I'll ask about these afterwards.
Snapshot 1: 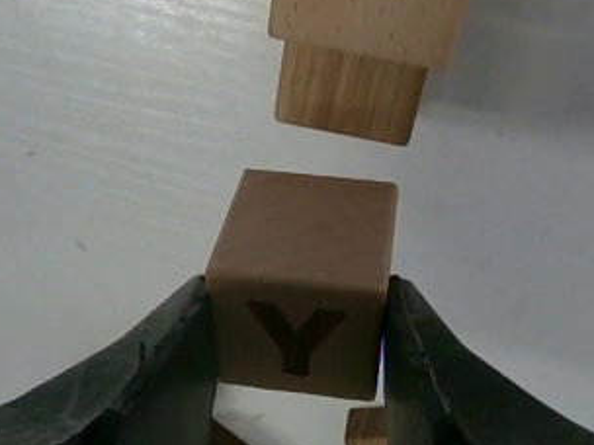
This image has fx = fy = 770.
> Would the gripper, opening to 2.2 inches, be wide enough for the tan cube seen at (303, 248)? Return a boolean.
true
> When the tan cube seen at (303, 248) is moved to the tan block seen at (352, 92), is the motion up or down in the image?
up
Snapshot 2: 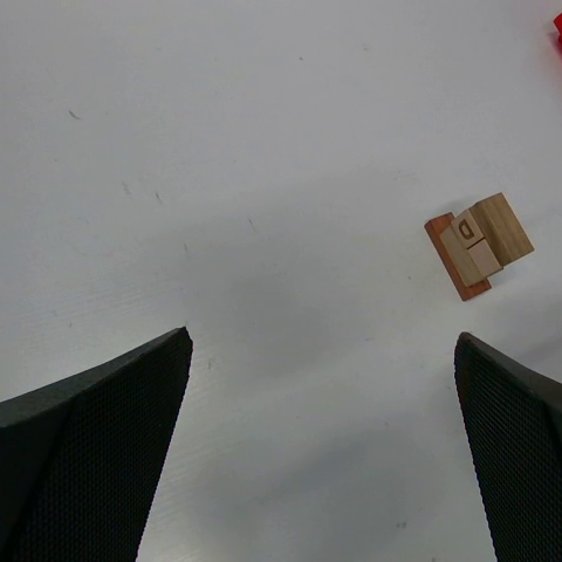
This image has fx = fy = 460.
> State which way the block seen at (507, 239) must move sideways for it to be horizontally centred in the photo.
left
